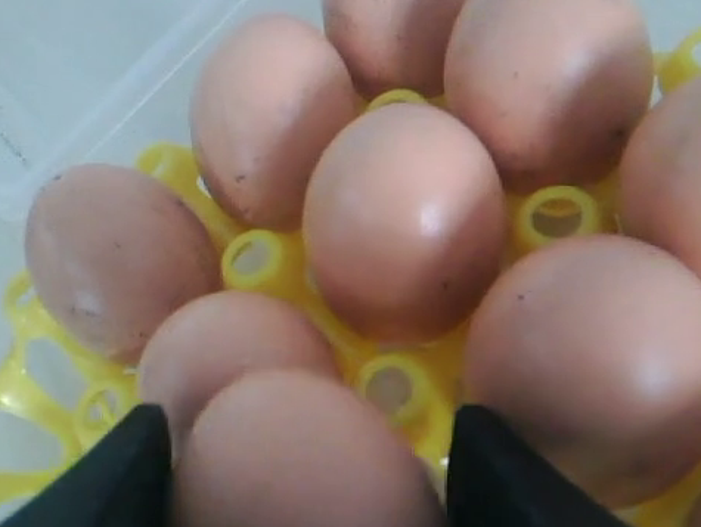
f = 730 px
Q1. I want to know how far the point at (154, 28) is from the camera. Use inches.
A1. 11.7 inches

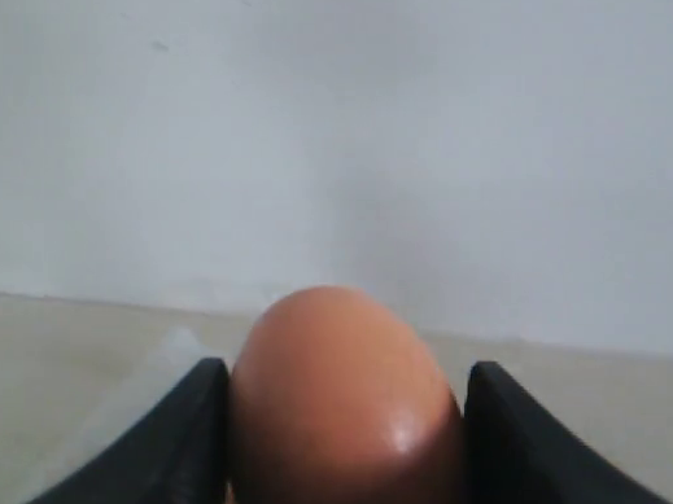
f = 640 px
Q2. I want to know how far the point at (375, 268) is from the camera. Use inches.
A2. 23.2 inches

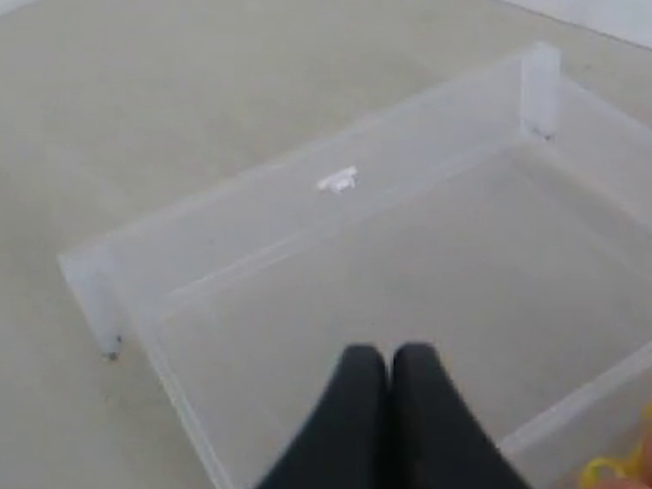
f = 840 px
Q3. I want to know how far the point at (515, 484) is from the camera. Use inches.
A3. 3.3 inches

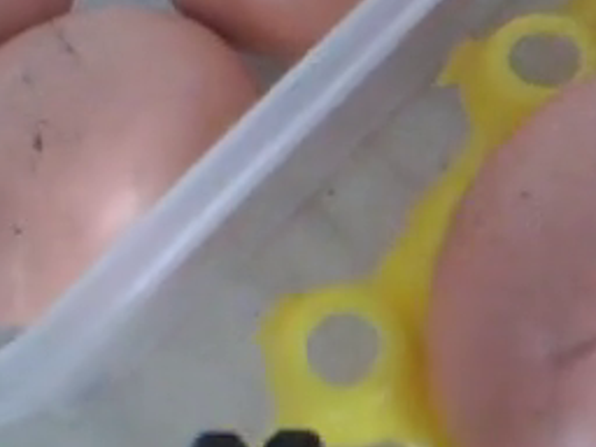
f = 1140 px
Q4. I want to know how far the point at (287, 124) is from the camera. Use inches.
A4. 5.6 inches

